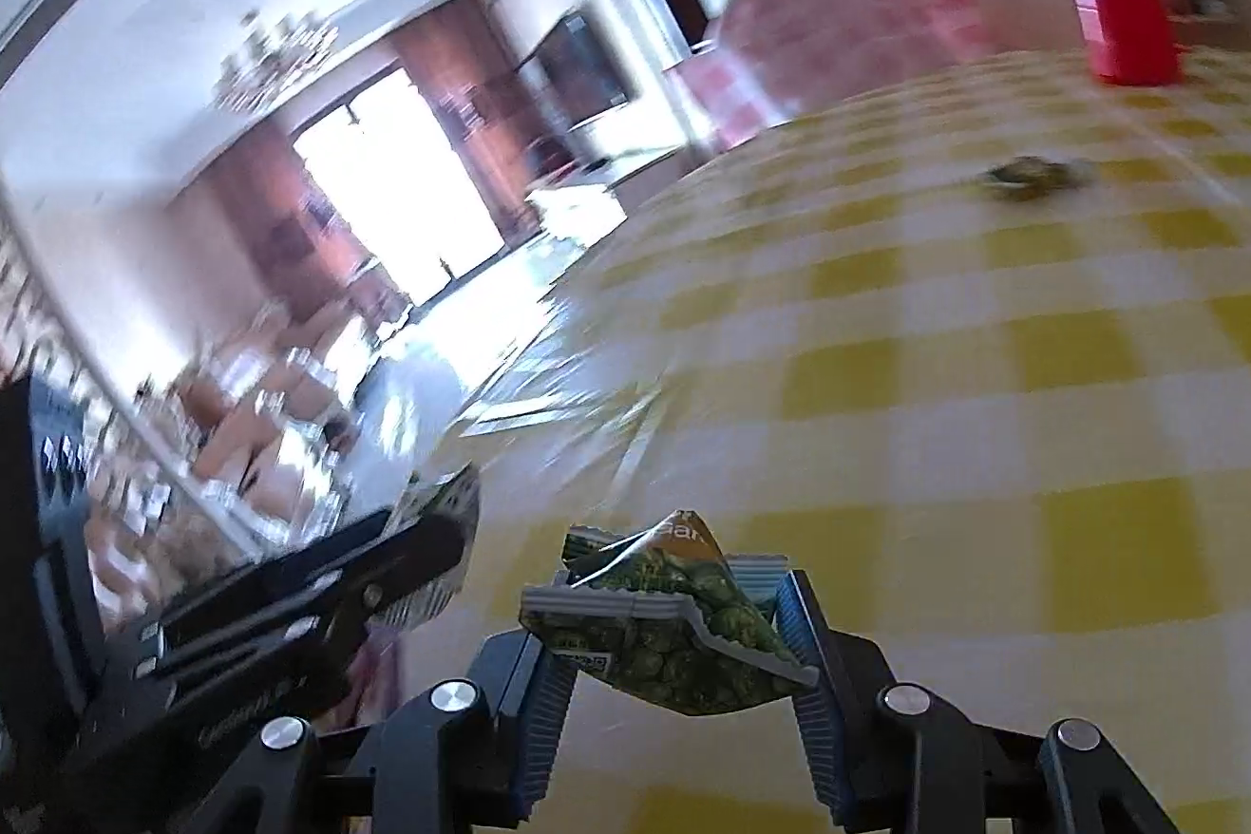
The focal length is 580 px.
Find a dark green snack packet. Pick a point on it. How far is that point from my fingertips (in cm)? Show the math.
Where the fingertips would meet: at (686, 603), depth ≈ 12.9 cm
Dark green snack packet: at (653, 616), depth ≈ 9.4 cm
Ahead = object depth − fingertip depth = 9.4 − 12.9 = -3.5 cm
Right of the fingertips ≈ -0.6 cm
Down from the fingertips ≈ -0.8 cm
Straight-line distance = √(ahead² + right² + down²) = √((-3.5)² + (-0.6)² + (-0.8)²) = 3.6 cm
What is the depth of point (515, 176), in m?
4.656
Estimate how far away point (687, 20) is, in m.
2.101
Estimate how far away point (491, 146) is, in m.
4.477
